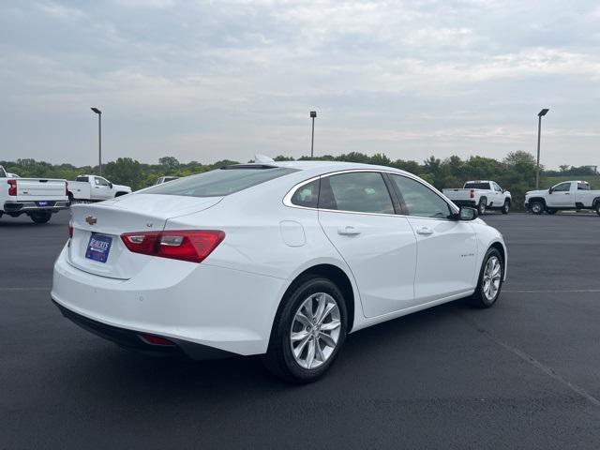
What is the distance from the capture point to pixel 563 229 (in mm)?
18891

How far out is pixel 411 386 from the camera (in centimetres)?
393

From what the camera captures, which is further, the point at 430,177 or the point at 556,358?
the point at 430,177

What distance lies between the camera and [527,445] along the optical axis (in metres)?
3.08

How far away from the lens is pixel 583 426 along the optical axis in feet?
10.9

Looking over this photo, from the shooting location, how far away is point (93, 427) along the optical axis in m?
3.25

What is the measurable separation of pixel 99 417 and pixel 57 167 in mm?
70707

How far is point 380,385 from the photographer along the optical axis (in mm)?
3941

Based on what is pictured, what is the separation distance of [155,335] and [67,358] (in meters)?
1.58

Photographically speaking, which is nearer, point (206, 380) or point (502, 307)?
point (206, 380)

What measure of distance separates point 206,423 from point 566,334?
12.0 feet

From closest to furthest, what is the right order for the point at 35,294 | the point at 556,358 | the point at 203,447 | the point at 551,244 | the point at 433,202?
the point at 203,447
the point at 556,358
the point at 433,202
the point at 35,294
the point at 551,244

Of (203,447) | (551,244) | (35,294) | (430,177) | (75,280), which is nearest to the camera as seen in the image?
(203,447)

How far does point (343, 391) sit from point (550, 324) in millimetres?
2880

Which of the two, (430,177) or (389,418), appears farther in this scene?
(430,177)

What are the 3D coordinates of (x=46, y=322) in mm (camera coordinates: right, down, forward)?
(-2461, 951, 5441)

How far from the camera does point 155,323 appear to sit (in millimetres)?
3273

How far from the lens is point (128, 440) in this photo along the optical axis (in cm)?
310

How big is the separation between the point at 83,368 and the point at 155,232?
1.51 metres

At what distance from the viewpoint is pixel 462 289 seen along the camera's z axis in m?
5.70

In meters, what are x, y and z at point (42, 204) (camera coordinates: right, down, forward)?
(-7.42, -0.58, 16.17)

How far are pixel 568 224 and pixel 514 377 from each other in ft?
64.0

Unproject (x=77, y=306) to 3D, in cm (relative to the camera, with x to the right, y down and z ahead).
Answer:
(-146, 53, 368)
